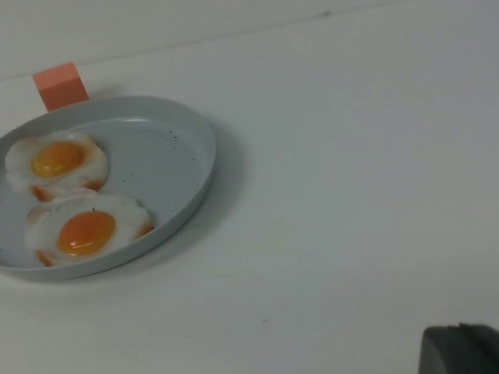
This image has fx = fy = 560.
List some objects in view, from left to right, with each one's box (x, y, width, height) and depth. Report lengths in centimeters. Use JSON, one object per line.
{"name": "fried egg", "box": [4, 131, 105, 70], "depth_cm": 41.2}
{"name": "fried egg", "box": [25, 189, 127, 77], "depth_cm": 35.9}
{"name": "orange block", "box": [32, 62, 57, 49], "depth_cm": 45.4}

